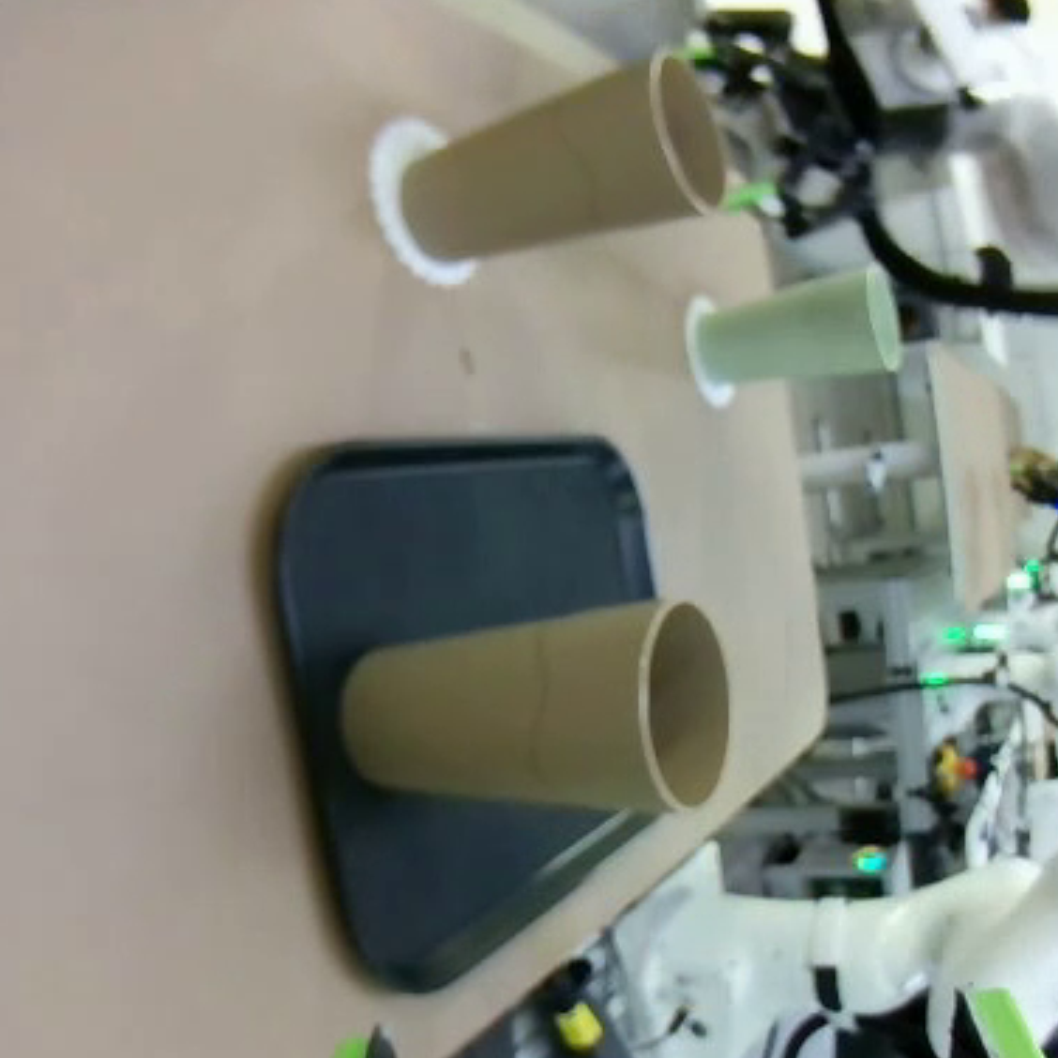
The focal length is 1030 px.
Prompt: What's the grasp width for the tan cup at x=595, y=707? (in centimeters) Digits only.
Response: 7.0

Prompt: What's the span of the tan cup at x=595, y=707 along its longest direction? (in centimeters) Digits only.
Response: 16.9

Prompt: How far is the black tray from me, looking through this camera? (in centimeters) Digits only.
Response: 50.0

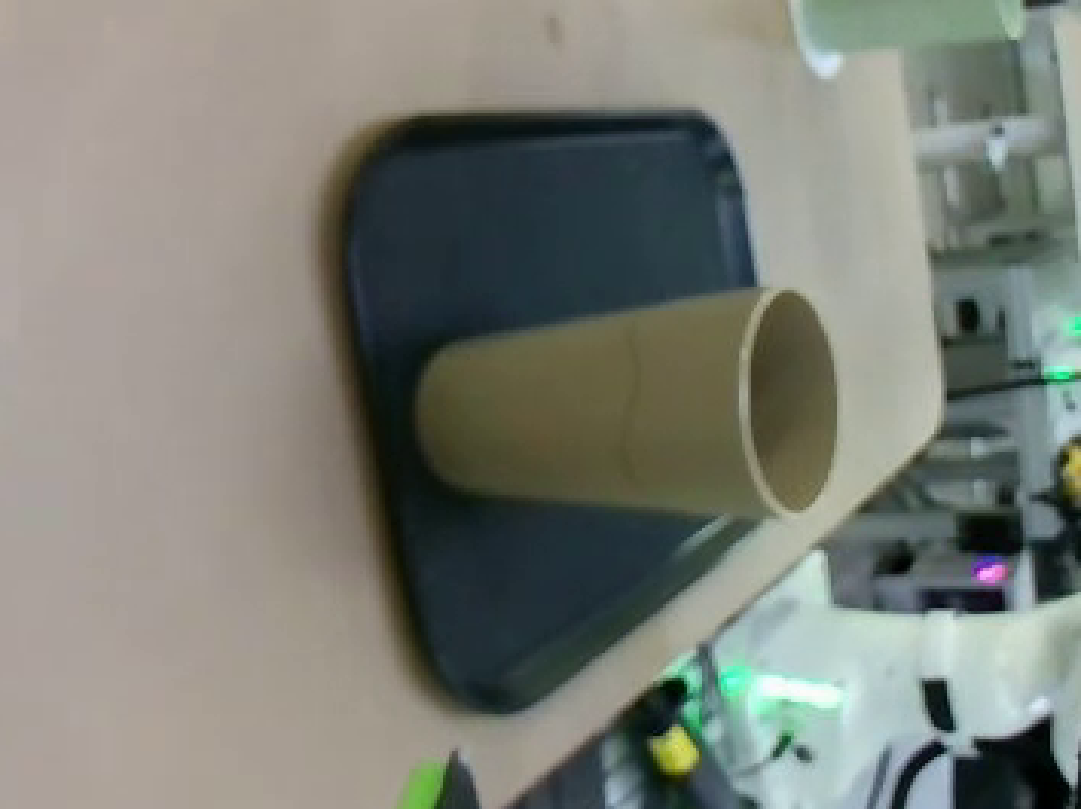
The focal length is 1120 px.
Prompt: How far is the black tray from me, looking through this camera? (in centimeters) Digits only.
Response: 49.4

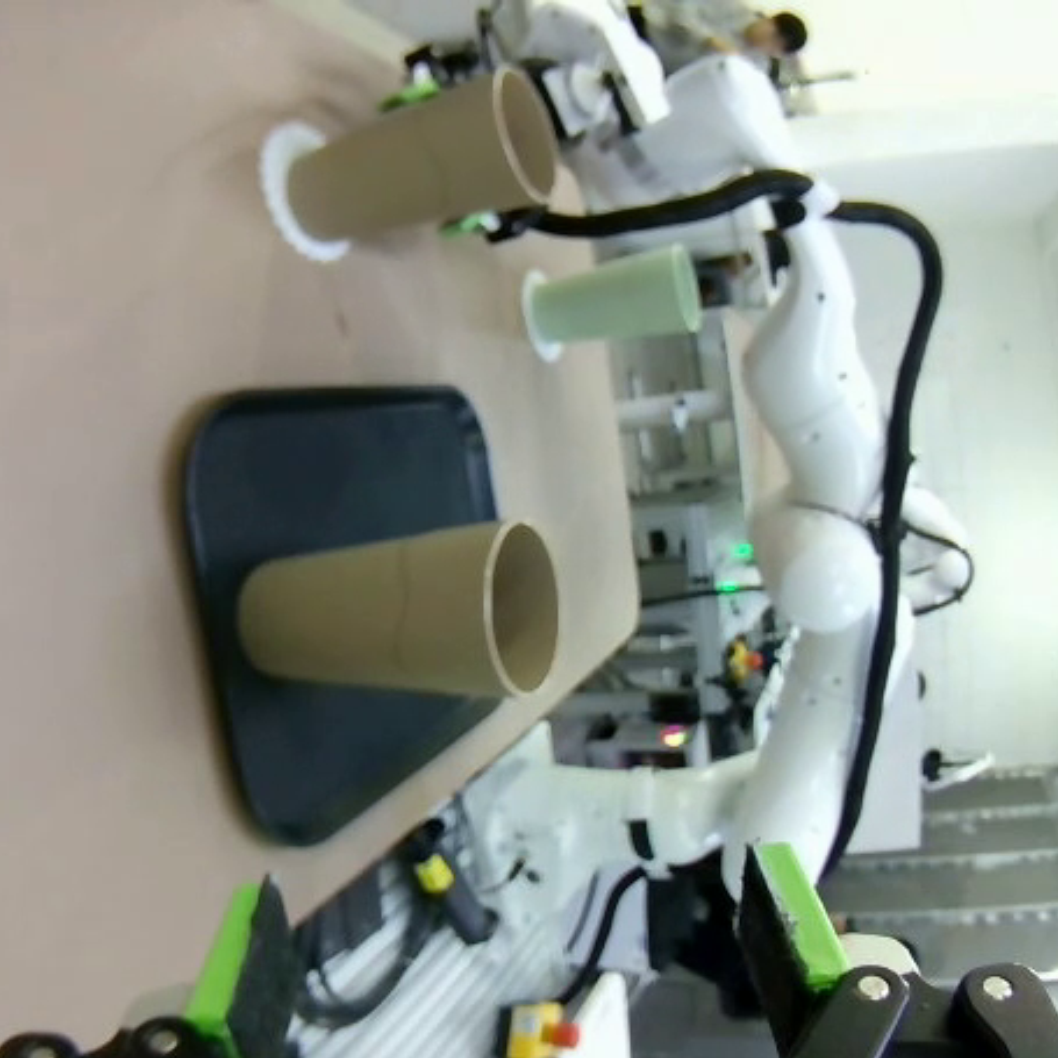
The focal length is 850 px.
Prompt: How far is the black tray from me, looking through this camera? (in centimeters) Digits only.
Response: 50.0

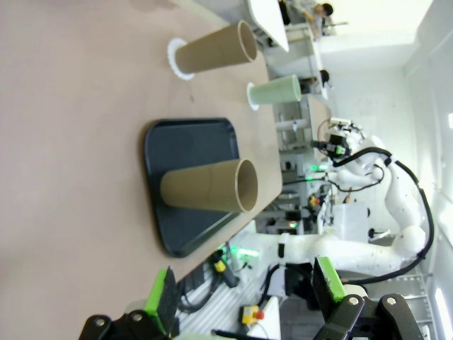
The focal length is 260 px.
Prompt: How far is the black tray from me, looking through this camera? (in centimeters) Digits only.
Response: 52.1

